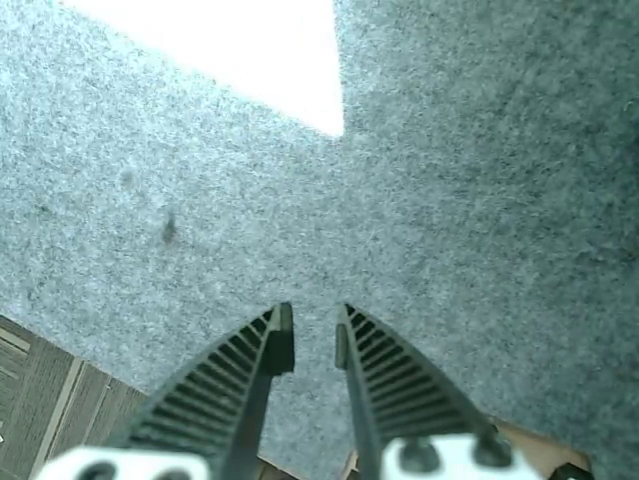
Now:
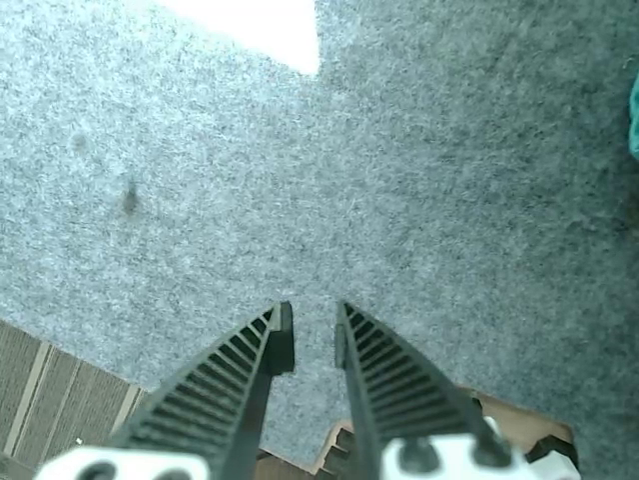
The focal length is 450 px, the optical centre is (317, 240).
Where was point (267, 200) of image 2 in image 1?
[292, 231]
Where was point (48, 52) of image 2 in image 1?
[103, 99]
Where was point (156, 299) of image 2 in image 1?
[188, 322]
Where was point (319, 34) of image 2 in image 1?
[343, 82]
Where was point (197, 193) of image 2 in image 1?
[229, 224]
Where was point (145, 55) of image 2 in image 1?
[188, 101]
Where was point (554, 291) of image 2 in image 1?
[565, 319]
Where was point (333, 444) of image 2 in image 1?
[353, 468]
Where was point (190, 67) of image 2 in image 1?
[227, 112]
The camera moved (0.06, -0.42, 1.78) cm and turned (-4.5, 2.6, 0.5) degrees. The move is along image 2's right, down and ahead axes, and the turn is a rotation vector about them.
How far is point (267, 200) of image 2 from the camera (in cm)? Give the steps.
In image 1: (292, 231)
Lens distortion: small
Corrected for the turn = (292, 231) rotated by (4.5, -2.6, -0.5) degrees = (271, 196)
Parallax in x = 271 - 267 = 4 px, too small to triangulate
Depth by eye ~ 23.0 cm
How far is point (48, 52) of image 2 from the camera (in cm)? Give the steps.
In image 1: (103, 99)
Lens distortion: small
Corrected for the turn = (103, 99) rotated by (4.5, -2.6, -0.5) degrees = (69, 57)
Parallax in x = 69 - 48 = 21 px
Pixels from centre = 69 - 317 = -248 px
Depth = (focal length * move right - pixels from centre * move ahead) / parallax = (450 * 0.06 - (-248) * 1.78) / 21 = (27 - (-441.44)) / 21 = 468.44 / 21 = 22.3 cm
